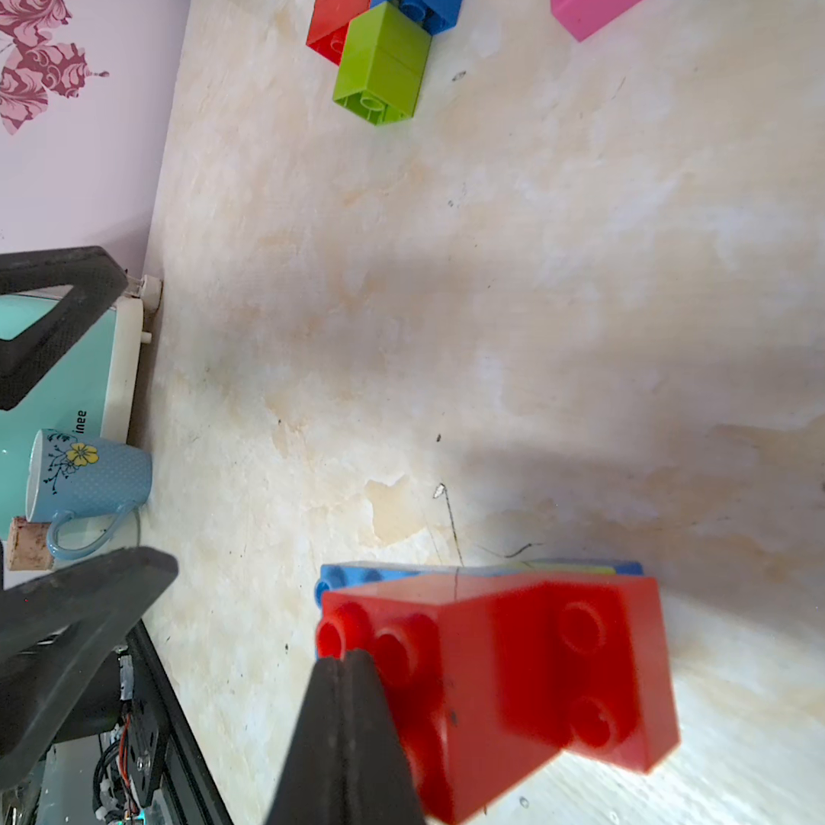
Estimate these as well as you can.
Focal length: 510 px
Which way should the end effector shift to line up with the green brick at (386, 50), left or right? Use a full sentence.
Horizontally, the green brick at (386, 50) is offset from the gripper to the right.
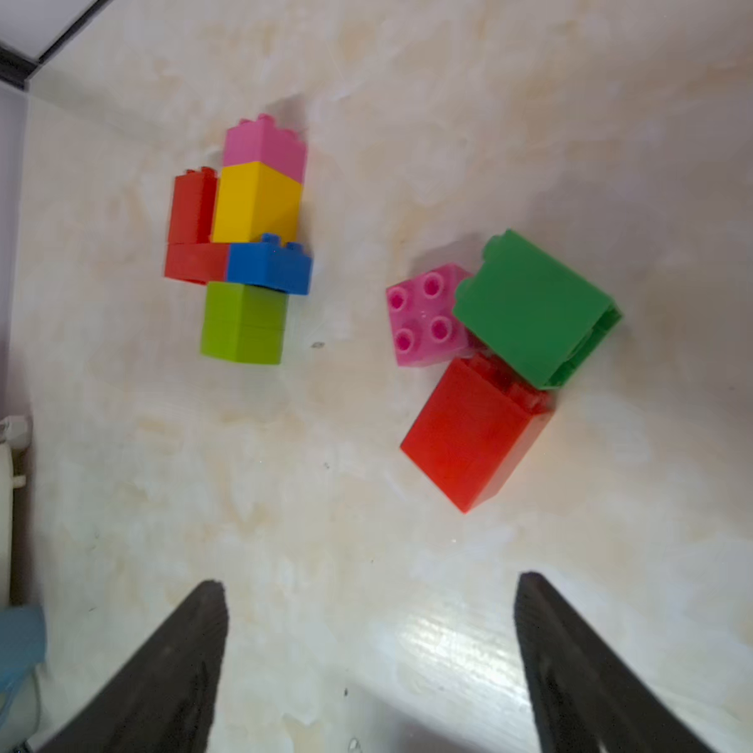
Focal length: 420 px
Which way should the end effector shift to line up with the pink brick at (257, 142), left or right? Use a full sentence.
Horizontally, the pink brick at (257, 142) is offset from the gripper to the left.
